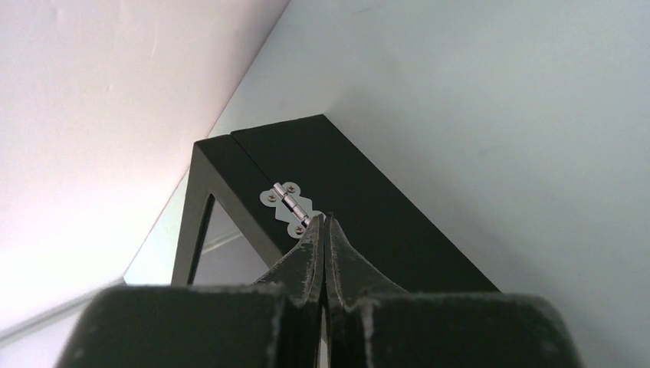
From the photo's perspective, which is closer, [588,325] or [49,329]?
[588,325]

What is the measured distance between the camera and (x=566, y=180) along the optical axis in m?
0.146

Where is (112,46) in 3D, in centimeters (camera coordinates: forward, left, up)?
(18.8, 12.4, 7.9)

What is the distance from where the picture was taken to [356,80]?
0.205m

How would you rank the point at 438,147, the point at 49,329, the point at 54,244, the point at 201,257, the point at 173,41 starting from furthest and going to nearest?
the point at 49,329, the point at 54,244, the point at 201,257, the point at 173,41, the point at 438,147

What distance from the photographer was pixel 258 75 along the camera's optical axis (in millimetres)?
263

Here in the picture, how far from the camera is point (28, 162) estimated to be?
244 mm

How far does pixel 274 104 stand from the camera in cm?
26.2

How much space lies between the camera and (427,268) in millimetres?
171

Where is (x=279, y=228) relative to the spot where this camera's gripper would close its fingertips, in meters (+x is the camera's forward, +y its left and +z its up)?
(0.006, 0.021, -0.004)

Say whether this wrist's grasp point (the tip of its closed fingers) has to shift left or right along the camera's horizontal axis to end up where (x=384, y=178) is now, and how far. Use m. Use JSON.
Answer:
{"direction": "right", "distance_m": 0.037}

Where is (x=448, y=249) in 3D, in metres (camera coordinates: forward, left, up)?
(0.186, -0.068, -0.037)

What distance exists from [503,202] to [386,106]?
3.25 inches

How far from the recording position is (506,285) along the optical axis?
17.9 centimetres

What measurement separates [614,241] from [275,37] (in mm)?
229

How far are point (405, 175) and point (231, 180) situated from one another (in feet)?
0.334

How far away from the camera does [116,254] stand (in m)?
0.616

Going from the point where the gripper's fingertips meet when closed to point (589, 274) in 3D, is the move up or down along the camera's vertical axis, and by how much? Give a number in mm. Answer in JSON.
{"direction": "down", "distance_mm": 25}

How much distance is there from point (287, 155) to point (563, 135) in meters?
0.134

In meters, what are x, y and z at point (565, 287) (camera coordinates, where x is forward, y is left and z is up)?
(0.159, -0.116, -0.050)

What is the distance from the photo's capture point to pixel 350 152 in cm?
21.2

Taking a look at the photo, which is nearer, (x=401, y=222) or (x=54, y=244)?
(x=401, y=222)

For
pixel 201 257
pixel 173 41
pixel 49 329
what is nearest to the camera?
pixel 173 41

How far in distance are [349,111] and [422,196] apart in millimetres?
72

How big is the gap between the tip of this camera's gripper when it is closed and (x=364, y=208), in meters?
0.041

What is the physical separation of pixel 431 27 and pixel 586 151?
3.57 inches

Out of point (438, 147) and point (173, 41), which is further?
point (173, 41)
